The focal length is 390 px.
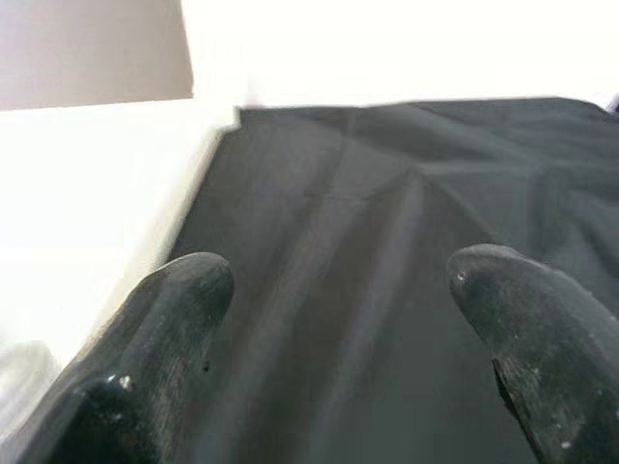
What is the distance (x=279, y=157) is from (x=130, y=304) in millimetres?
288

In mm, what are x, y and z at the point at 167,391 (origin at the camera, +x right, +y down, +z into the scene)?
(-23, 27, 64)

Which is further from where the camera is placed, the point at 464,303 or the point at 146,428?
the point at 464,303

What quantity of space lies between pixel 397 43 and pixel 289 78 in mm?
150

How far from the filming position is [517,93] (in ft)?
1.527

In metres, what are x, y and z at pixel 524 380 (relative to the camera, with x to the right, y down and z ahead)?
(0.039, 0.028, 0.070)

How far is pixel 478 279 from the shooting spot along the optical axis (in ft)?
0.283

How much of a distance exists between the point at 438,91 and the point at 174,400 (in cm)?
50.5

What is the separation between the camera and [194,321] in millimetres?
77

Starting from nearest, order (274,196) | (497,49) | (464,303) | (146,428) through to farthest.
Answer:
(146,428), (464,303), (274,196), (497,49)

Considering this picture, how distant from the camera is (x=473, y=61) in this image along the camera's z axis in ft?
1.526

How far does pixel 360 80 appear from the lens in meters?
0.511

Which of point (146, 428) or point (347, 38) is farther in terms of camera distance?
point (347, 38)

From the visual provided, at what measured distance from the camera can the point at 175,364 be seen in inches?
2.65

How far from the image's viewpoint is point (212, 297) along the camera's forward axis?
0.087 meters

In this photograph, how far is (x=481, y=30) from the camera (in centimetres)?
45.0

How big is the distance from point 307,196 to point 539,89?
0.348 m

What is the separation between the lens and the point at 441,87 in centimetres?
48.6

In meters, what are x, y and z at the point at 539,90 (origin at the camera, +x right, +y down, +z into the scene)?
(0.272, -0.162, 0.457)

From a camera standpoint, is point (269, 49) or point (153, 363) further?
point (269, 49)

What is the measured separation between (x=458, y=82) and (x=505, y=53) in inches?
2.25

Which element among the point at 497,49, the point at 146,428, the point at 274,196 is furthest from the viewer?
the point at 497,49

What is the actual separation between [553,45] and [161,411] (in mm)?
532
